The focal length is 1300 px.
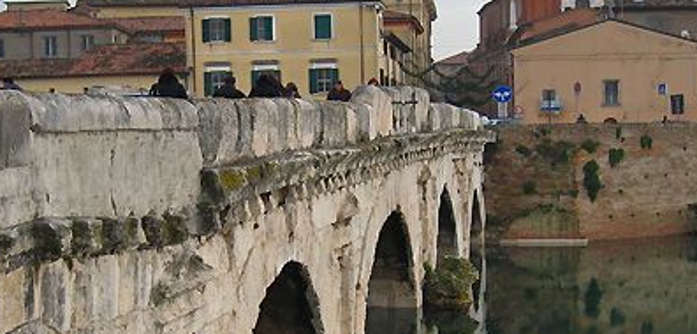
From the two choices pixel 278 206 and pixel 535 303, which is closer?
pixel 278 206

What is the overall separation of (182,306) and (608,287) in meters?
23.9

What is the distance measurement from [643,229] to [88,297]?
3433 centimetres

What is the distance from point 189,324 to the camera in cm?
908

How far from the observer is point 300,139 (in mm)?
13033

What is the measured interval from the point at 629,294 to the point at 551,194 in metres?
9.02

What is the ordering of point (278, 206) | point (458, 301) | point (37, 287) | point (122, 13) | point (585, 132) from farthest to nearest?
point (122, 13)
point (585, 132)
point (458, 301)
point (278, 206)
point (37, 287)

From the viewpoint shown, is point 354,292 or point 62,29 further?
point 62,29

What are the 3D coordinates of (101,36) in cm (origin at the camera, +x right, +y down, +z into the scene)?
(-899, -476, 4709)

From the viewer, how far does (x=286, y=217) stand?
12657mm

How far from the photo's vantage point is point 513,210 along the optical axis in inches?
1543

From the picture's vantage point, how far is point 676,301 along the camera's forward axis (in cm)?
3009

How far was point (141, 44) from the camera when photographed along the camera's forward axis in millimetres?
42641

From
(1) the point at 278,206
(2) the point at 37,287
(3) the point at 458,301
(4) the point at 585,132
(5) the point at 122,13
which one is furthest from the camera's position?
(5) the point at 122,13

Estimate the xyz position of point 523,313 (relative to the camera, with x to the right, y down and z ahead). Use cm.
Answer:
(380, 319, 2831)

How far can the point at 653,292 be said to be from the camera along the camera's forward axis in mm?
31016

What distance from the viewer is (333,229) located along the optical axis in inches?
612

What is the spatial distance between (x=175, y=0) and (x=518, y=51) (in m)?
16.6

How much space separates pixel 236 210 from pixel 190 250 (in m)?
1.20

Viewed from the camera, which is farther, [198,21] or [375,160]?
[198,21]

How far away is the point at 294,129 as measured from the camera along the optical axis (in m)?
12.8

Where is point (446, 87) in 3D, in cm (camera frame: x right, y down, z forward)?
(438, -360, 5860)

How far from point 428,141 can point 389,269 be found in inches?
109
